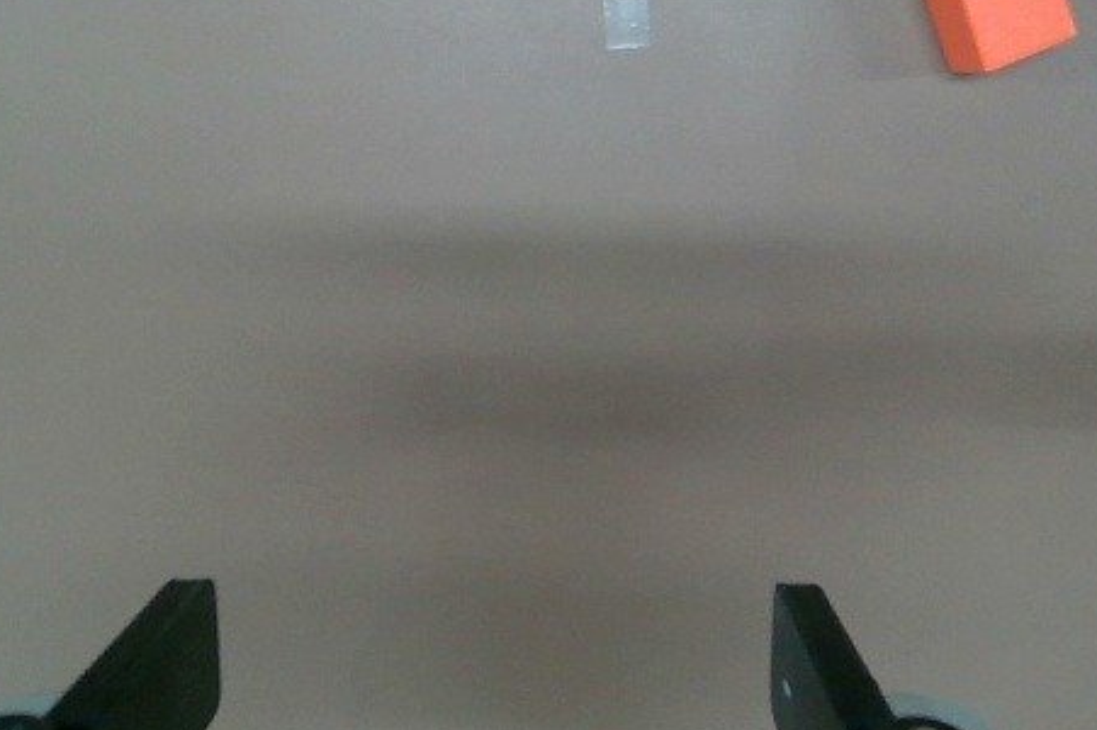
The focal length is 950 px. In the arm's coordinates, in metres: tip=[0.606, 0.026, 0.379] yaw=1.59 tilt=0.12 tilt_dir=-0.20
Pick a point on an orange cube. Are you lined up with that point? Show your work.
Orange cube: pixel (1000, 13)
Spot straight below the gripper: (556, 221)
Error right in the picture ≈ 0.229 m
Error up in the picture ≈ 0.109 m
Picture right, in the arm's axes = (cos(yaw), sin(yaw)) = (cos(1.59), sin(1.59)) = (-0.019, 1.000)
Picture up, in the arm's axes = (-sin(yaw), cos(yaw)) = (-1.000, -0.019)
Move = error right × picture right + error up × picture up = 0.229 × (-0.019, 1.000) + 0.109 × (-1.000, -0.019) = (-0.113, 0.227) m
New position = tip + move = (0.606, 0.026) + (-0.113, 0.227) = (0.493, 0.253) m
Distance to move = √((-0.113)² + 0.227²) = 0.254 m
Lined up (within 0.02 m)? 0.254 ≥ 0.02, so no
